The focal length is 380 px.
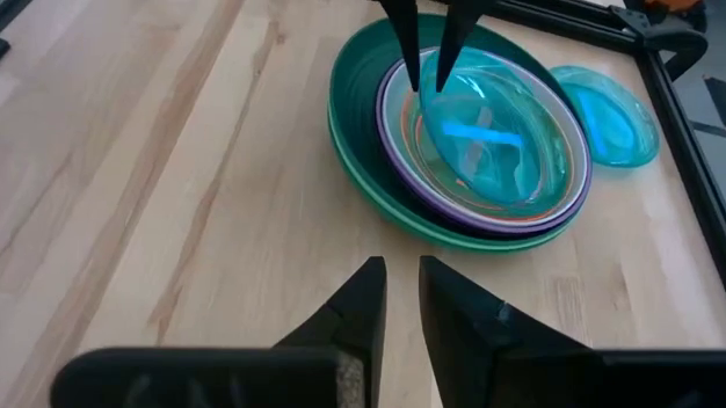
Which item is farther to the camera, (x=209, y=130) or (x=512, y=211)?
(x=209, y=130)

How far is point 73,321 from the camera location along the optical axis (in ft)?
0.790

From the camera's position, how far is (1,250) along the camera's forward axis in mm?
253

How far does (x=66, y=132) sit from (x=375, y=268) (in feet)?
1.096

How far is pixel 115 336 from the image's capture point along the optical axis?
0.792 feet

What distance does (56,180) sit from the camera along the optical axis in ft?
0.936

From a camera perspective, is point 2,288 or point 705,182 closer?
point 2,288

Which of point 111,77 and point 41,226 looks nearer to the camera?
point 41,226

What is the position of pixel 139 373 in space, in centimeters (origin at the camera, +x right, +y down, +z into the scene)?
(-2.1, 1.6, 3.5)

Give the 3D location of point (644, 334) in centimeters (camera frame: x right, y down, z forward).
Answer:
(24.4, 11.3, 32.2)

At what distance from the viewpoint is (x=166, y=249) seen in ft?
0.906

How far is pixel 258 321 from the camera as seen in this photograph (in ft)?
0.866

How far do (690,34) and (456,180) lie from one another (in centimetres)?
48.9

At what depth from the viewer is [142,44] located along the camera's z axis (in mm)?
371

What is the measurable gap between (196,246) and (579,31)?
0.567 m

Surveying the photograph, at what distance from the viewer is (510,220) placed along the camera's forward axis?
0.919 feet

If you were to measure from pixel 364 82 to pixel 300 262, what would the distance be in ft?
0.532

